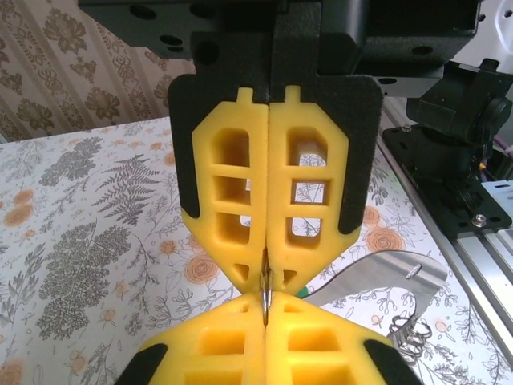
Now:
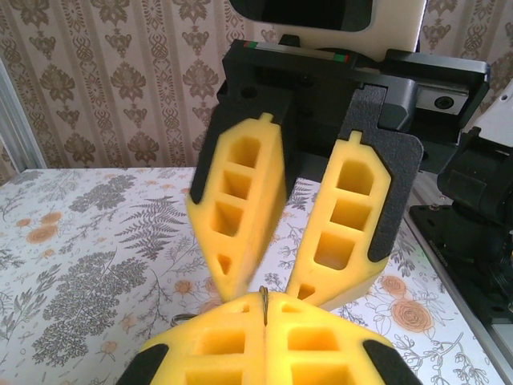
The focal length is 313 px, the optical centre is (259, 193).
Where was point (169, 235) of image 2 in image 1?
[146, 196]
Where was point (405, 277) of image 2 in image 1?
[379, 206]
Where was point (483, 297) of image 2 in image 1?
[450, 214]
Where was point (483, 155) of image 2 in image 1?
[449, 75]
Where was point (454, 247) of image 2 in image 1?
[425, 169]
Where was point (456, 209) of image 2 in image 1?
[425, 132]
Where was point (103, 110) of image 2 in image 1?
[46, 69]
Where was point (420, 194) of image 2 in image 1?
[392, 114]
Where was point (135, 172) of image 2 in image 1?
[100, 132]
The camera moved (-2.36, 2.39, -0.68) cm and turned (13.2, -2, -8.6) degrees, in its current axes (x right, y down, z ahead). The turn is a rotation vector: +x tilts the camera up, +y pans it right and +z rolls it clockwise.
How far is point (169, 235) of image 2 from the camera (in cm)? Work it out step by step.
In image 1: (146, 196)
Lens distortion: small
Without the rotation = (146, 196) rotated by (-13.2, 2, 8.6) degrees = (151, 252)
Disparity in x = 151 − 169 = -18 px
Pixels from centre = 151 − 259 = -108 px
Depth = (focal length × move right − pixels from centre × move ahead) / disparity = (313 × (-2.36) − (-108) × (-0.68)) / (-18) = (-738.68 − 73.44) / (-18) = -812.12 / (-18) = 45.1 cm
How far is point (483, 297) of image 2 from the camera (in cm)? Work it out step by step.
In image 1: (450, 214)
Lens distortion: small
Without the rotation = (450, 214) rotated by (-13.2, 2, 8.6) degrees = (465, 322)
Disparity in y = 322 − 297 = 25 px
Pixels from centre = 322 − 193 = 129 px
Depth = (focal length × move down − pixels from centre × move ahead) / disparity = (313 × 2.39 − 129 × (-0.68)) / 25 = (748.07 − (-87.72)) / 25 = 835.79 / 25 = 33.4 cm
